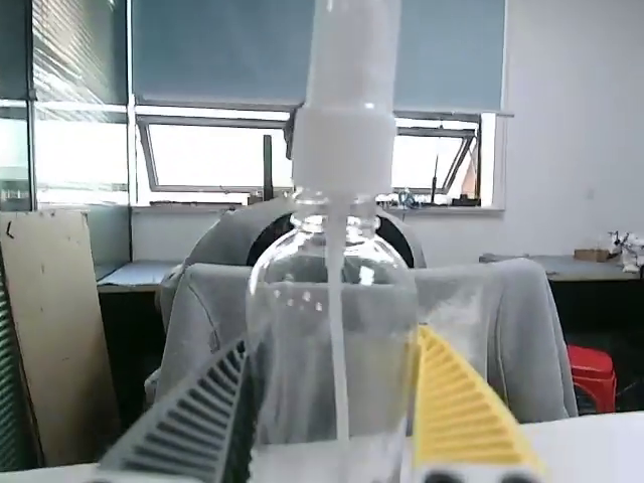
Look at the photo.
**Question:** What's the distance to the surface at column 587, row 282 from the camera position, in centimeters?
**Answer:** 208.5 centimeters

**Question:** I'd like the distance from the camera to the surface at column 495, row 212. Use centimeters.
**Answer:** 269.3 centimeters

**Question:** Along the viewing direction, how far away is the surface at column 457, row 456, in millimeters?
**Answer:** 103 millimeters

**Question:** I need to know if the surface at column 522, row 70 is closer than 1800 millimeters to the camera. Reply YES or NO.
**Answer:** NO

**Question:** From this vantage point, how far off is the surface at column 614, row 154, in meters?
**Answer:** 2.751 meters

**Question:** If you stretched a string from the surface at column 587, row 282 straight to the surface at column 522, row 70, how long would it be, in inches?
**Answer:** 50.6 inches

